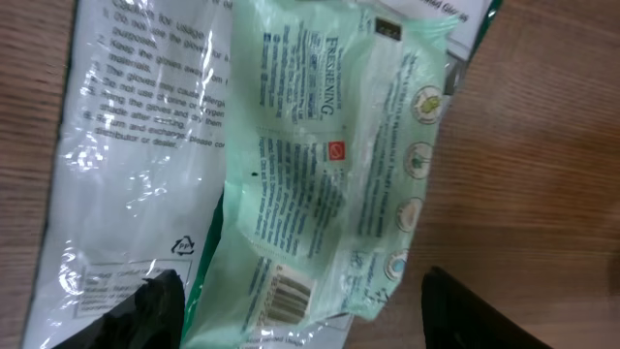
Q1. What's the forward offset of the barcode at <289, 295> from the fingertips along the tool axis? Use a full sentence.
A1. Looking down the gripper's axis, the fingertips are behind the barcode at <289, 295> by 0.5 cm.

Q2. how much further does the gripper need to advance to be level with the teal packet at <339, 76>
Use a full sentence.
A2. Counting only the direction the gripper points, the teal packet is ahead of the jaw tips by 2.0 cm.

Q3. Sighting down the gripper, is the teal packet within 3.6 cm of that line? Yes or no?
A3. No.

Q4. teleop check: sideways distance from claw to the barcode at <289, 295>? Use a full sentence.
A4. The left/right displacement of the barcode at <289, 295> relative to the tool tip is 0.6 cm to the left.

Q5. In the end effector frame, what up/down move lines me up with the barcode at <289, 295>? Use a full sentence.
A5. To bring the jaws onto the barcode at <289, 295> vertically in the wrist view, the gripper should travel 0.9 cm down.

